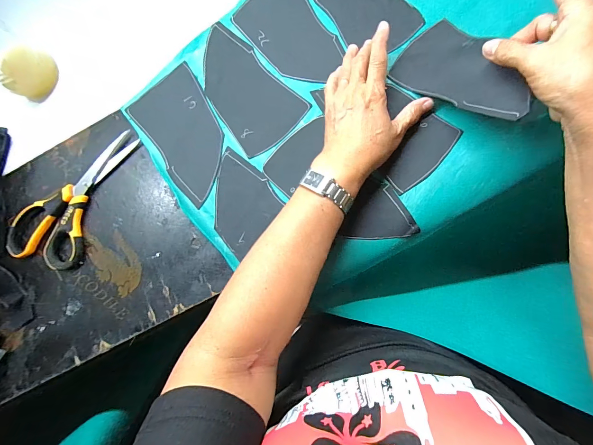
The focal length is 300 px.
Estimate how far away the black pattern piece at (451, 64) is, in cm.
32.0
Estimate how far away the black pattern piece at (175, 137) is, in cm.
37.2
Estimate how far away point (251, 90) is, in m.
0.370
